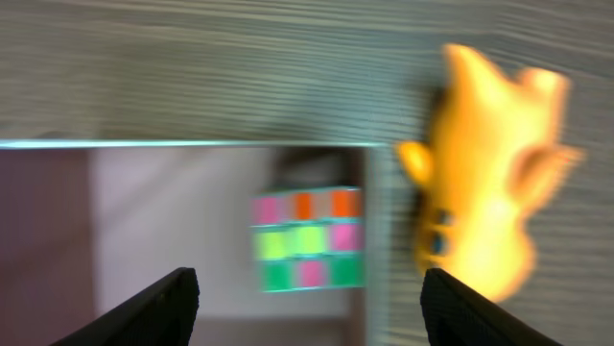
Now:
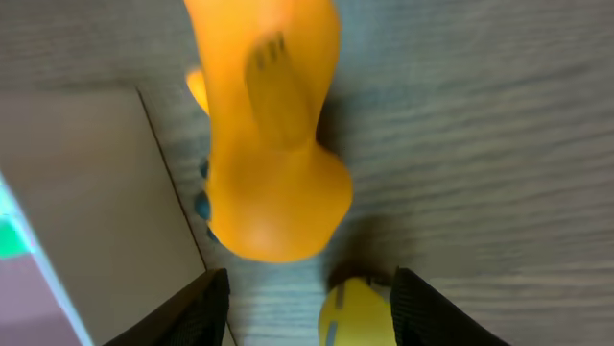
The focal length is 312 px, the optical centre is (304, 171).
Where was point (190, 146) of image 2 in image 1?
[374, 194]
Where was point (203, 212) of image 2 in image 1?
[433, 249]
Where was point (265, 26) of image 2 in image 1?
[534, 134]
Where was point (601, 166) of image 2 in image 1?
out of view
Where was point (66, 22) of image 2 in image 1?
[311, 84]
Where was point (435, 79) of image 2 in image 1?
[570, 184]
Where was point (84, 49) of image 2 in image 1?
[317, 105]
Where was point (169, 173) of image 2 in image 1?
hidden
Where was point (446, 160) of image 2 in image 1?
[569, 247]
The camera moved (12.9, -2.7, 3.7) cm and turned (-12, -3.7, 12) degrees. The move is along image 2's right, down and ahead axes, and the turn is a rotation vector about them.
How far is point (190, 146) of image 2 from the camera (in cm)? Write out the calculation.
In image 1: (374, 194)
Lens distortion: small
Corrected for the turn = (374, 194) rotated by (12, 3.7, -12) degrees = (393, 111)
Disparity in x = 393 - 190 = 203 px
Pixels from centre = 393 - 304 = 89 px
Depth = (focal length · move right - pixels from centre · move ahead) / disparity = (312 · 12.9 - 89 · 3.7) / 203 = (4024.8 - 329.3) / 203 = 3695.5 / 203 = 18.2 cm
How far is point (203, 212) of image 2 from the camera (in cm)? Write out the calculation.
In image 1: (433, 249)
Lens distortion: small
Corrected for the turn = (433, 249) rotated by (12, 3.7, -12) degrees = (461, 153)
Disparity in x = 461 - 203 = 258 px
Pixels from centre = 461 - 304 = 157 px
Depth = (focal length · move right - pixels from centre · move ahead) / disparity = (312 · 12.9 - 157 · 3.7) / 258 = (4024.8 - 580.9) / 258 = 3443.9 / 258 = 13.3 cm
